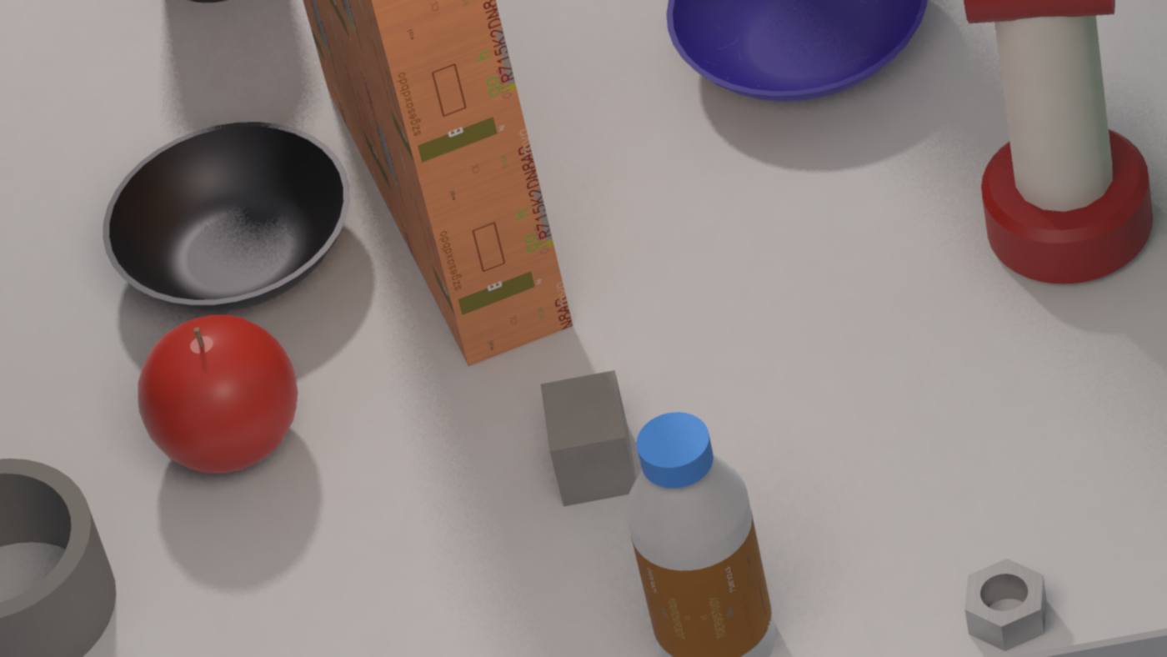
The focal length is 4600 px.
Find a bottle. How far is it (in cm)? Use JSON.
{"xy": [697, 546], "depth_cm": 188.8}
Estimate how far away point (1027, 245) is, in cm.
206.2
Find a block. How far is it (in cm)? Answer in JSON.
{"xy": [588, 438], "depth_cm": 201.1}
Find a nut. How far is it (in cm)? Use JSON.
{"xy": [1000, 588], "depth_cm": 195.6}
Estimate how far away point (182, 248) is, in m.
2.18
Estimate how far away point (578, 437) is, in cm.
201.2
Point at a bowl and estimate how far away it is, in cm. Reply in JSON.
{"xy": [227, 216], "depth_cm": 218.8}
